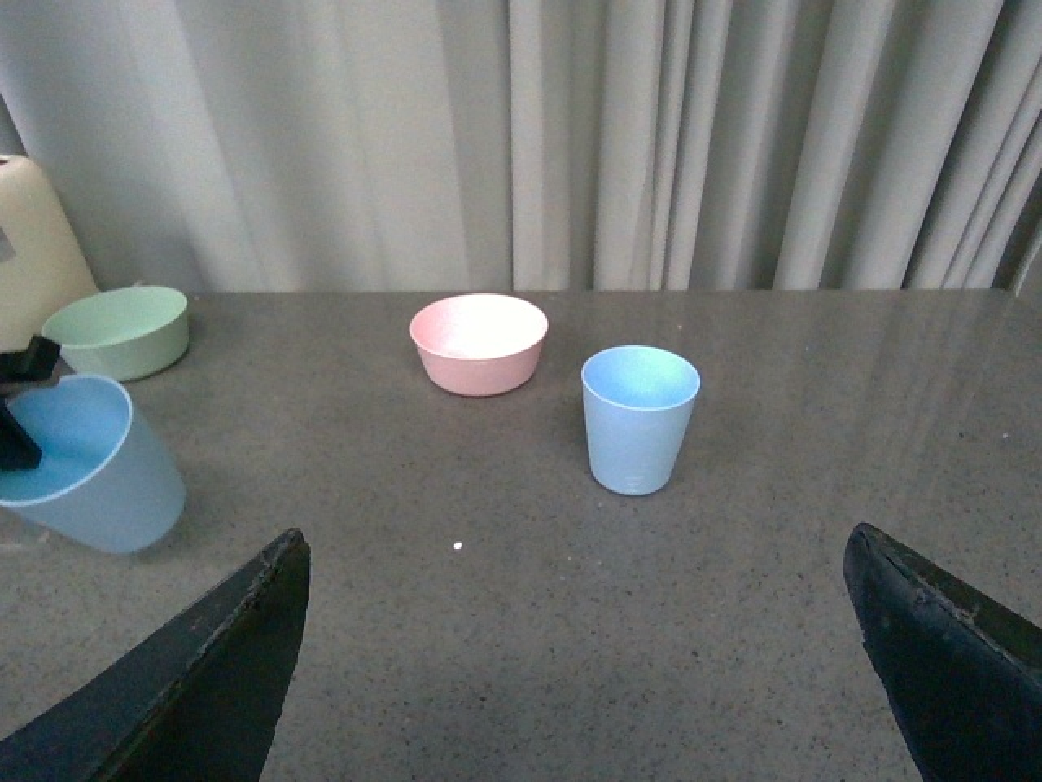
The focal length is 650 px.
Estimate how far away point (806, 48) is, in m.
0.61
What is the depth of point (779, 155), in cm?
67.8
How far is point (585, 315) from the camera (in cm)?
71.7
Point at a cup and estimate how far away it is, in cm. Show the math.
Position in the image: (639, 386)
Opposite edges: (640, 346), (640, 494)
Apparent size = 494 − 346 = 148 px
Actual size ≈ 10.6 cm
Depth = focal length × actual size / apparent size = 650 × 10.6 / 148 = 46.6 cm
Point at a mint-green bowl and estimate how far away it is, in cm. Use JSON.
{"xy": [139, 349], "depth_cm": 58.6}
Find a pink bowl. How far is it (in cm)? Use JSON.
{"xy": [479, 341], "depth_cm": 63.8}
